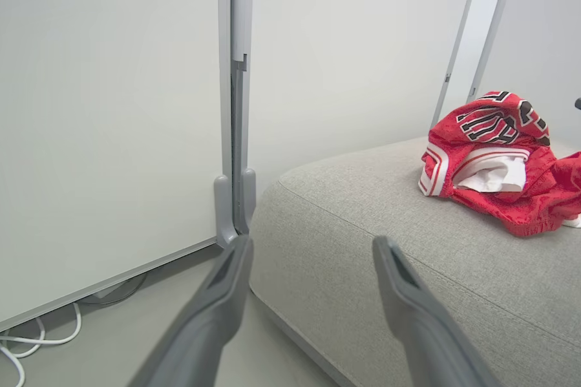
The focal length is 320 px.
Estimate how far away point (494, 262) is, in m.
0.341
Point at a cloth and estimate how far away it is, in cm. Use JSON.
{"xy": [496, 125], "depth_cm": 39.9}
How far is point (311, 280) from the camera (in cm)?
45.4
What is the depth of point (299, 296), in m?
0.485
